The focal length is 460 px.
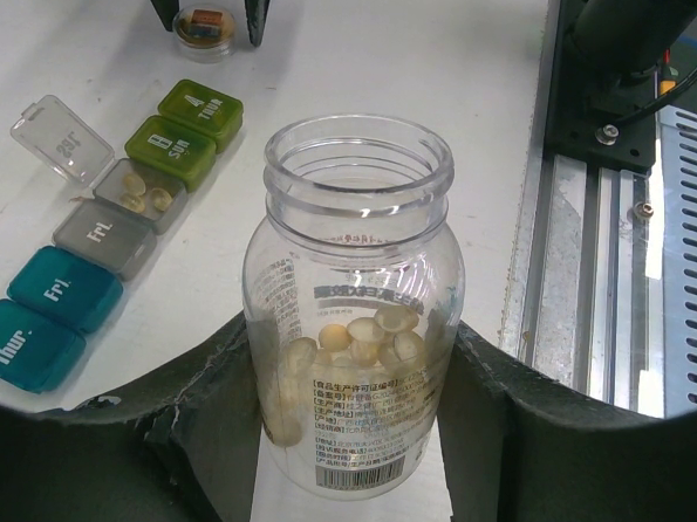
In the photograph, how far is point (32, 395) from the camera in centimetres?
20.3

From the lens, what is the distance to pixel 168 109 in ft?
0.808

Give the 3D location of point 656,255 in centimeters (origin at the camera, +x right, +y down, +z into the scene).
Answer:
(18.1, -0.3, 26.6)

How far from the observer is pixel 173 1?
285 millimetres

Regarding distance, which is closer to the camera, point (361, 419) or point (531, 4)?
point (361, 419)

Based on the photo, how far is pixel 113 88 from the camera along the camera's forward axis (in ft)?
0.916

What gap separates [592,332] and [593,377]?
0.024 metres

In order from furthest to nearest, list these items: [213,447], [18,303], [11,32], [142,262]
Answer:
[11,32] > [142,262] > [18,303] > [213,447]

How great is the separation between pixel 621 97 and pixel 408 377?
0.980 feet

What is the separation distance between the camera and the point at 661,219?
10.93 inches

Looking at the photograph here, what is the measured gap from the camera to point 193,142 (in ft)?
0.783

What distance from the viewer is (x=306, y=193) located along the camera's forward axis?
7.7cm

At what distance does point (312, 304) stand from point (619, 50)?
30.6cm

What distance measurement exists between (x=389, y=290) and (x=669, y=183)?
28.8 cm

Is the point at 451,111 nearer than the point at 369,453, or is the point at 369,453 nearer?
the point at 369,453

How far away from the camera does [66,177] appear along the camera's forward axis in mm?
217

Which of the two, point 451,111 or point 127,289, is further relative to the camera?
point 451,111

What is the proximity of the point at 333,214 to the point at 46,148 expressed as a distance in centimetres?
19.5

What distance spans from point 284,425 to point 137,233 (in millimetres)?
144

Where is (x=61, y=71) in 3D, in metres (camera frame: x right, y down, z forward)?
(-0.177, -0.116, 0.281)

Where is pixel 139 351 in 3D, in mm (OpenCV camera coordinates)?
(-98, 43, 215)

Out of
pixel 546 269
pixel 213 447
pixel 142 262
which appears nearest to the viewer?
pixel 213 447

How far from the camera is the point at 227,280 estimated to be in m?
0.234
